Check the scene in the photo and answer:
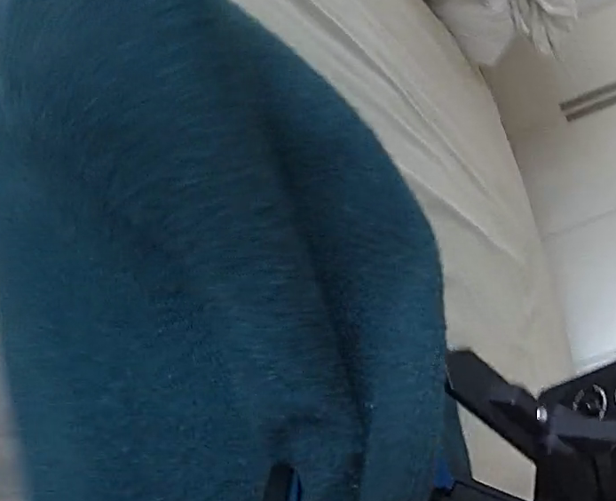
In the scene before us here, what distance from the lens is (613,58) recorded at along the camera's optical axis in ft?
6.399

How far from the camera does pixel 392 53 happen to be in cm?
74.0

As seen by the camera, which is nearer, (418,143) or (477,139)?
(418,143)

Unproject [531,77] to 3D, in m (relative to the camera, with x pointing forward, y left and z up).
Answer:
(2.171, -0.956, 0.790)

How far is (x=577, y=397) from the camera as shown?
0.273 metres

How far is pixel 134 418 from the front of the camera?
0.127m

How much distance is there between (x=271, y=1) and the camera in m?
0.480

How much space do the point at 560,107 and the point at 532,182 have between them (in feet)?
1.226

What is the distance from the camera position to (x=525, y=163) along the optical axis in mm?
2052

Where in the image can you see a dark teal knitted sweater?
[154,226]

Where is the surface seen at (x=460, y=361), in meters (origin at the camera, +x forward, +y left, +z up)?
(0.180, -0.053, -0.037)

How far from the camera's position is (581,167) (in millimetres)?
1895

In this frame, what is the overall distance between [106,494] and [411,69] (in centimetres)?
76.2

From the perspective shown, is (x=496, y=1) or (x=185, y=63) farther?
(x=496, y=1)

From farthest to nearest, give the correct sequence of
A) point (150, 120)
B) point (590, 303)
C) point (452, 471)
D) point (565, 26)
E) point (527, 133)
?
1. point (527, 133)
2. point (590, 303)
3. point (565, 26)
4. point (452, 471)
5. point (150, 120)

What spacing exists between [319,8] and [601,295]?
1553 mm

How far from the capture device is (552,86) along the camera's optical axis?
6.856 feet

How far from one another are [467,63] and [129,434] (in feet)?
4.386
